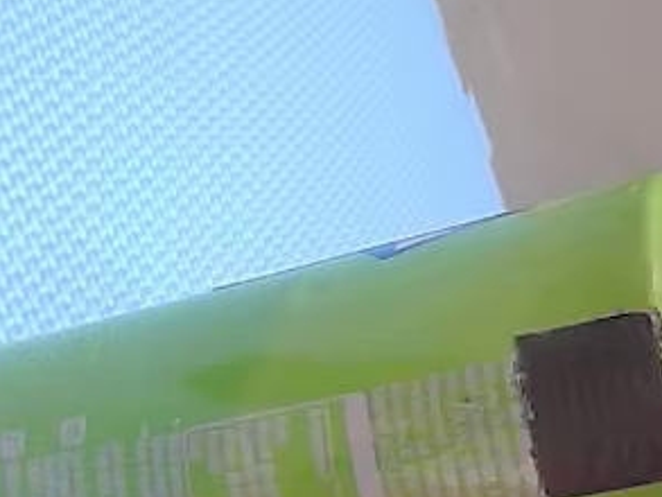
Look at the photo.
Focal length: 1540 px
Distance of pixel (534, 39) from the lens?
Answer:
Approx. 97.0 inches
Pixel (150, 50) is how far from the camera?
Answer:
Approx. 14.6 inches
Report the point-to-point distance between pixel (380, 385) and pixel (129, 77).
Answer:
Approx. 7.5 inches
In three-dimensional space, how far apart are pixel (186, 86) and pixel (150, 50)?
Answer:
Approx. 0.7 inches
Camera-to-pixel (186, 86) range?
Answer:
Approx. 15.1 inches
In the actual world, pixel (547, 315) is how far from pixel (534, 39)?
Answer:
Approx. 92.0 inches
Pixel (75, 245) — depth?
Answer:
Approx. 12.3 inches
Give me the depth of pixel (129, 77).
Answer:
Approx. 14.0 inches
